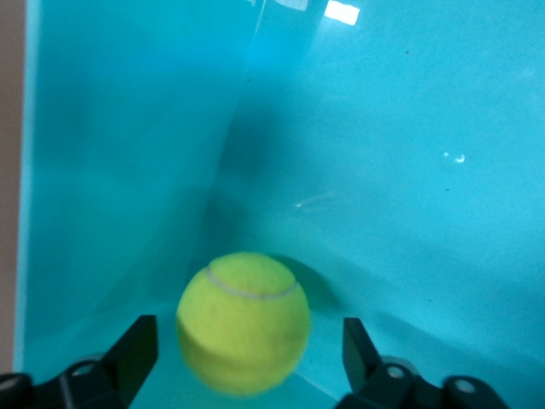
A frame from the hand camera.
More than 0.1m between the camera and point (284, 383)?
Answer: yes
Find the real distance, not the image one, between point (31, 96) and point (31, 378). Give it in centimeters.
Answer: The distance is about 8.4cm.
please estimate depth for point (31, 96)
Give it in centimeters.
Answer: The depth is 9.4cm.
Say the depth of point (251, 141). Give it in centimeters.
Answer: Maybe 18.0cm.
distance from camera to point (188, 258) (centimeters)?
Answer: 21.1cm.
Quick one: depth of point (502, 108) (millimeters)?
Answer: I'd say 132mm.
